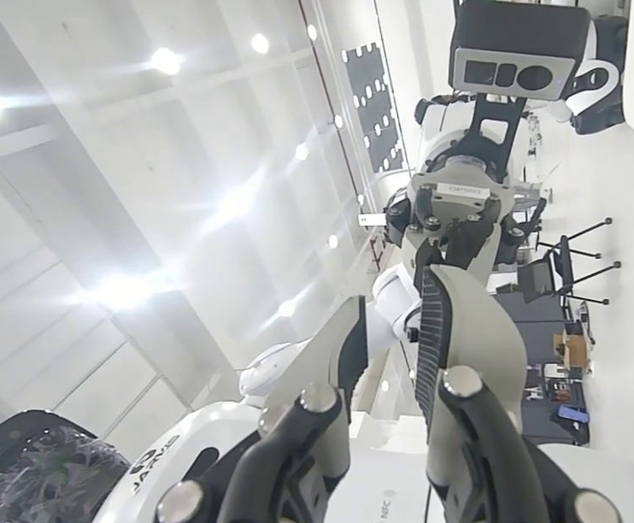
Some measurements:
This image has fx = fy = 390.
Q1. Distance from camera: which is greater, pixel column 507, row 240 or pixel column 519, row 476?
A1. Pixel column 507, row 240.

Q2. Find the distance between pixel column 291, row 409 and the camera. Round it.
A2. 3 in.

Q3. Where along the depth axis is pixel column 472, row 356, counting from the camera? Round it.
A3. 4 in.

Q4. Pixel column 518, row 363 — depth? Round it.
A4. 3 in.

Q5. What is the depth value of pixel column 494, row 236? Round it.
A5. 8 in.

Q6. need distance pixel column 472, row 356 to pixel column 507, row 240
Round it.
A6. 6 in.

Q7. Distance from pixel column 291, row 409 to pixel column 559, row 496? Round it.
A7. 2 in.

